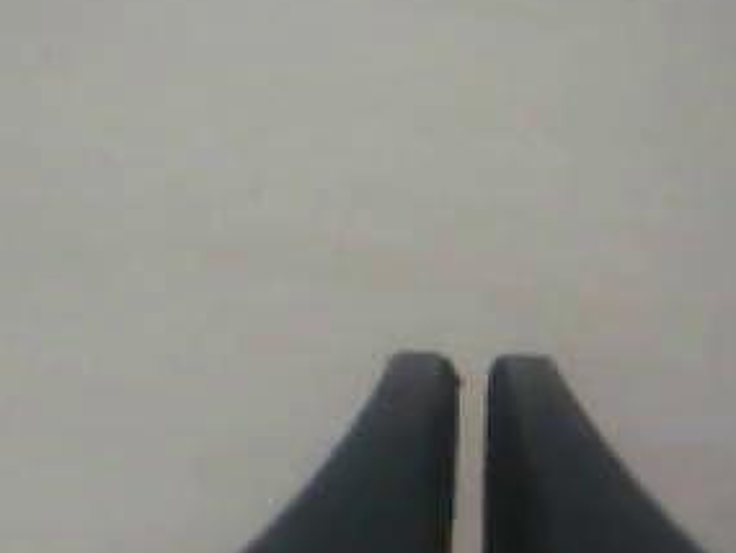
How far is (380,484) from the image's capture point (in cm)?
9.0

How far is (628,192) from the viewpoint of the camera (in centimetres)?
46.2

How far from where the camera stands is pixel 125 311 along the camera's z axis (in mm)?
411

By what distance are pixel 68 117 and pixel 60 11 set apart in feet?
0.30

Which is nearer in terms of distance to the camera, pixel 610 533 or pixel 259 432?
pixel 610 533

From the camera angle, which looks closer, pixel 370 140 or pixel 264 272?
pixel 264 272

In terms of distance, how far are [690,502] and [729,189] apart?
6.16 inches

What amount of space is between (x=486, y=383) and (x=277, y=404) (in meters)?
0.28

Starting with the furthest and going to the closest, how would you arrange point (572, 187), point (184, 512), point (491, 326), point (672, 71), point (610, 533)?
point (672, 71)
point (572, 187)
point (491, 326)
point (184, 512)
point (610, 533)

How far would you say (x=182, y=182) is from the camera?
467mm

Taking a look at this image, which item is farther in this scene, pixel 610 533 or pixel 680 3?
pixel 680 3

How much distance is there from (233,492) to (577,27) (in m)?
0.30

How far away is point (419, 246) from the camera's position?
0.44 m

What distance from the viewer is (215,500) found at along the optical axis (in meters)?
0.35

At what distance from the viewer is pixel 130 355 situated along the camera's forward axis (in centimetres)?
39.5

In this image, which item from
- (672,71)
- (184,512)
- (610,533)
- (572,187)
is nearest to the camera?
(610,533)

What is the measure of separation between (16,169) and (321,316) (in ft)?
0.46

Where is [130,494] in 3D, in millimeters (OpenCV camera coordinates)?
(-62, 57, 353)

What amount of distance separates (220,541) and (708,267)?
0.19 meters

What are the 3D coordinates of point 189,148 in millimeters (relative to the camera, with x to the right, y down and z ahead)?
(-67, -48, 486)

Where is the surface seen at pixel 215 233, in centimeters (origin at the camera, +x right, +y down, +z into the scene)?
(-5.2, -1.5, 44.3)

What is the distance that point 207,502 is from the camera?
35.0cm

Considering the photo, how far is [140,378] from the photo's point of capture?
0.39 metres
